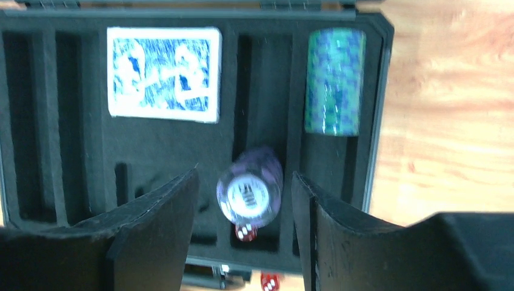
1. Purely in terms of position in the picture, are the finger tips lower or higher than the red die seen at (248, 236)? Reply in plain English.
In the picture, the finger tips appear higher than the red die seen at (248, 236).
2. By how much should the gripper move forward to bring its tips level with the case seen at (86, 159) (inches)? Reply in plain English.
The axial distance from the jaws to the case is 2.6in.
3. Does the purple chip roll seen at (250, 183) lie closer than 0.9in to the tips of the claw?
Yes
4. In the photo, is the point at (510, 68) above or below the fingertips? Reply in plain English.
The point at (510, 68) appears above the fingertips in the photo.
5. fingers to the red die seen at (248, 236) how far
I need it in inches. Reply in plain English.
Distance from the claw tips to the red die seen at (248, 236) is estimated at 3.7in.
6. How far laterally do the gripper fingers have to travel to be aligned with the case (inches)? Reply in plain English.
The lateral move that lines the hand up with the case is 6.2in to the left.
